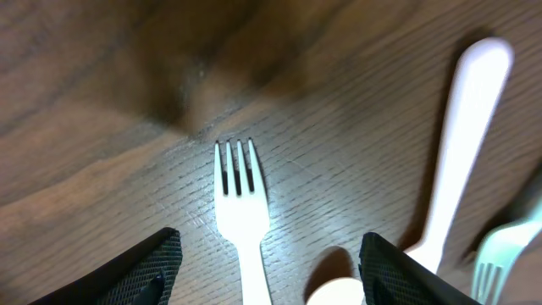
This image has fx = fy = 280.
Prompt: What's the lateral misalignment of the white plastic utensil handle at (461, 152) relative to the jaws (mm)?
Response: Right 97 mm.

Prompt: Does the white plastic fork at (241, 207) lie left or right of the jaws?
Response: Left.

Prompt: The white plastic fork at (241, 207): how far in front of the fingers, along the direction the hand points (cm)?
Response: 5 cm.

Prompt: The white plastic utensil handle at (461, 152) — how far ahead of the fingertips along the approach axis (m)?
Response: 0.05 m.

